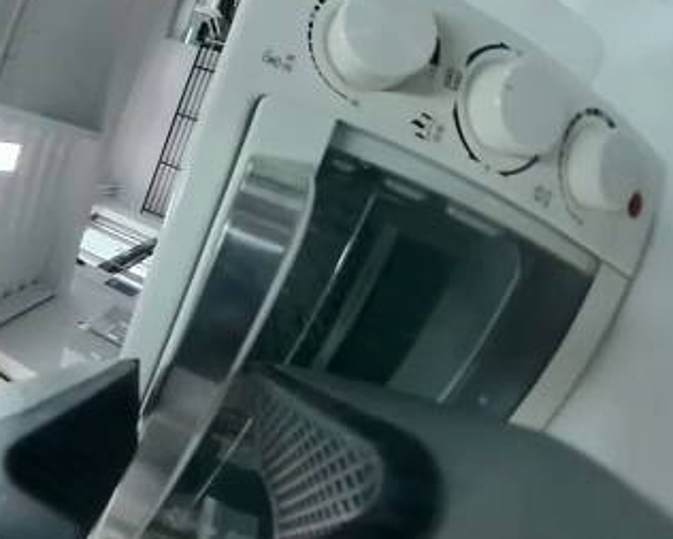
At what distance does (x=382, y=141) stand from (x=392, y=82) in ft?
0.08

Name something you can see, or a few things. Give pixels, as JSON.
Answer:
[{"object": "metal handle", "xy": [243, 286]}]

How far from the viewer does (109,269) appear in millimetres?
3557

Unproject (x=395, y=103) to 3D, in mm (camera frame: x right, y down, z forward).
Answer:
(26, -62, 120)

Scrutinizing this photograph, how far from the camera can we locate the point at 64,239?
2578 mm

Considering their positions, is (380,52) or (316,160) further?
(316,160)

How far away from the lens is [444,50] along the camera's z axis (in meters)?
0.12

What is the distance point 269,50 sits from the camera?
0.341ft

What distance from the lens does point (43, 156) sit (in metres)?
1.87

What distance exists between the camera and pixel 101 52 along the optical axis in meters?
1.97

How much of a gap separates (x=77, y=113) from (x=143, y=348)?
3245mm

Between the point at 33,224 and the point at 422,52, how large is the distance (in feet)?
11.38

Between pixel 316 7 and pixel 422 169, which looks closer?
pixel 316 7

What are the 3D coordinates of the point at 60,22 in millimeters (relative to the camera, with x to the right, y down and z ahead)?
(-1891, -1856, 1322)

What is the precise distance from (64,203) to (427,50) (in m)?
3.67

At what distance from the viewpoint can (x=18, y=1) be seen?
0.87 m

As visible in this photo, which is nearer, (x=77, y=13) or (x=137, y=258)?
(x=77, y=13)

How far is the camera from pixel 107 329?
221.6 centimetres
